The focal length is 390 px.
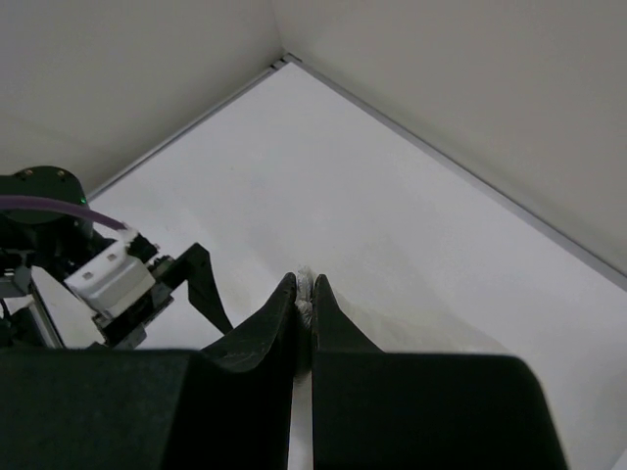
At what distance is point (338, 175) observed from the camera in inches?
28.65

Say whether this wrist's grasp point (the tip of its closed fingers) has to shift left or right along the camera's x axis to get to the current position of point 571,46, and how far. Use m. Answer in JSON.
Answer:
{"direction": "right", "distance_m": 0.280}

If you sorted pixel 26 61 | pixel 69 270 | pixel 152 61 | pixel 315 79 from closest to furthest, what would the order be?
pixel 69 270 < pixel 26 61 < pixel 152 61 < pixel 315 79

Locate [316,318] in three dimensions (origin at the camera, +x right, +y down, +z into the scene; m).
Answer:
(-0.001, 0.022, 0.098)

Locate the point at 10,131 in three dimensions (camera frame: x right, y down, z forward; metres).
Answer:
(-0.542, -0.175, 0.661)

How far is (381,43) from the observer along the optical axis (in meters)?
0.651

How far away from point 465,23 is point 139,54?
583 millimetres

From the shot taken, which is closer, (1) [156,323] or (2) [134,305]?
(2) [134,305]

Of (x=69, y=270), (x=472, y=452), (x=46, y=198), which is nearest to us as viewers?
(x=472, y=452)

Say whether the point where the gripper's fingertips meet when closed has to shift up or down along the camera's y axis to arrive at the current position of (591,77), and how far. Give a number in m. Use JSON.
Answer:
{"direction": "up", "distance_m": 0.191}

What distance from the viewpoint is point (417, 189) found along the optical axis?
0.689m

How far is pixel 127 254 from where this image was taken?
0.277 m

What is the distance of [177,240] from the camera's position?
2.312 ft

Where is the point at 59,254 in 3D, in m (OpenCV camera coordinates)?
(-0.221, 0.018, 0.320)

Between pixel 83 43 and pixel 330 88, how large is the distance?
0.468 m

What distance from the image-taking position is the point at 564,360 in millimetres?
525

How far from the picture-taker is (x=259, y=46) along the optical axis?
89.2 cm

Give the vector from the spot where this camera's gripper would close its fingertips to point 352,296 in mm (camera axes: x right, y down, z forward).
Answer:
(53, 82, 461)

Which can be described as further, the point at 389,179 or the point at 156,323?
the point at 389,179

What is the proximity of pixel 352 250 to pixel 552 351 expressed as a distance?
325mm

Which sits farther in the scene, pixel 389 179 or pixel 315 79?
pixel 315 79

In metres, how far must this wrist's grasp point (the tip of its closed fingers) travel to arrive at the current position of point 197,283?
0.254

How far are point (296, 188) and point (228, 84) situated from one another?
0.360 meters

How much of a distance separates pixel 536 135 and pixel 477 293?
0.798ft

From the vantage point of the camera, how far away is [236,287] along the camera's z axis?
644 millimetres

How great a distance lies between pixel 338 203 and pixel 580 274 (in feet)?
1.312

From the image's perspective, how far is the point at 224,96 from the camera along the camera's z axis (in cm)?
91.2
